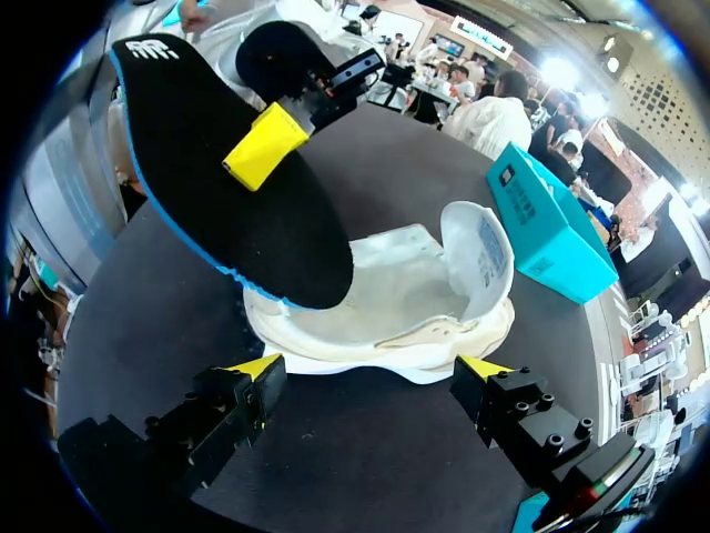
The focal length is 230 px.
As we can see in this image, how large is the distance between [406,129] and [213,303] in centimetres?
67.1

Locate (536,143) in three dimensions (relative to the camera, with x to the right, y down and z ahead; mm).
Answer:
(2742, -2137, 2695)

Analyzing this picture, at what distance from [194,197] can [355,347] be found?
0.118 m

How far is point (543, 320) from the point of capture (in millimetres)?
338

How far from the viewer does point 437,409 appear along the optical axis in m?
0.211

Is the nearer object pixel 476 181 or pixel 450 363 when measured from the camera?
pixel 450 363

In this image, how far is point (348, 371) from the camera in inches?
8.24

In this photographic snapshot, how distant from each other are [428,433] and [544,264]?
0.361m

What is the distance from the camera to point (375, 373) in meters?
0.216

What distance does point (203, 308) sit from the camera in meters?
0.193

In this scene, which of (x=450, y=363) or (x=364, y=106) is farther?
(x=364, y=106)

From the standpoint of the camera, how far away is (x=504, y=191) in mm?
482

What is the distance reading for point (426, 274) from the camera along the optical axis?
189 mm

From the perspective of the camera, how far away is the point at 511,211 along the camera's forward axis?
17.20 inches

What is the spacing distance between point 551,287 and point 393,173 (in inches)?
16.39

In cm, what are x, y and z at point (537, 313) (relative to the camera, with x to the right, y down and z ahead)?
(30.4, 7.4, 34.2)

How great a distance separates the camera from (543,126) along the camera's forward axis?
8.922ft

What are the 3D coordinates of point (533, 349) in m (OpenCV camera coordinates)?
(0.260, 0.122, 0.294)

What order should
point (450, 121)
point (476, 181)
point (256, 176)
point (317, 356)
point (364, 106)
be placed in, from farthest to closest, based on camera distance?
point (450, 121)
point (364, 106)
point (476, 181)
point (317, 356)
point (256, 176)

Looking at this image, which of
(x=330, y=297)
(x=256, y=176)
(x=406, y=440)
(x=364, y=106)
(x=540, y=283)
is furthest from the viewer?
(x=364, y=106)

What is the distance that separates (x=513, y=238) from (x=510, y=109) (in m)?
0.853

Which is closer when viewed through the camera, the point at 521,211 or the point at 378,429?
the point at 378,429

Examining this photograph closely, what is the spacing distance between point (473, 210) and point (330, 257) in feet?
0.293
